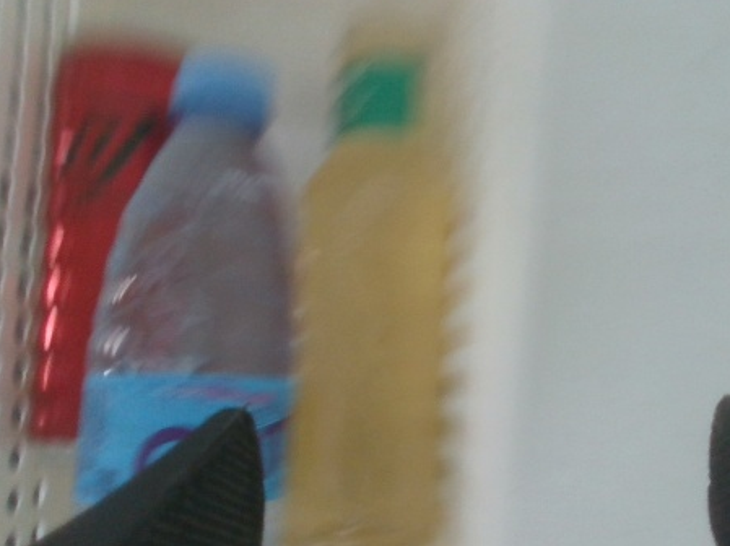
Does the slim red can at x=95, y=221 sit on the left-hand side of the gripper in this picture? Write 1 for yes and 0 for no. 1
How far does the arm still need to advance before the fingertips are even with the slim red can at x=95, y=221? 17.5 cm
